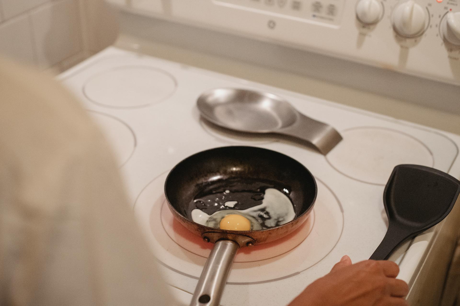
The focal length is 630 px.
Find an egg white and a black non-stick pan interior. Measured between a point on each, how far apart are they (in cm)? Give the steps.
Egg white: at (255, 215), depth: about 79.2 cm
Black non-stick pan interior: at (238, 171), depth: about 86.8 cm
Difference across the image: about 5.7 cm
Depth difference = 86.8 - 79.2 = 7.6 cm
Total distance = sqrt(difference across the image^2 + depth difference^2) = sqrt(5.7^2 + 7.6^2) = 9.5 cm
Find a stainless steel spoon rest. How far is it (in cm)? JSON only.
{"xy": [264, 117], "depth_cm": 98.7}
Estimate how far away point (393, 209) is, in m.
0.792
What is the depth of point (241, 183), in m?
0.851
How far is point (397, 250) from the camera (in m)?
0.756
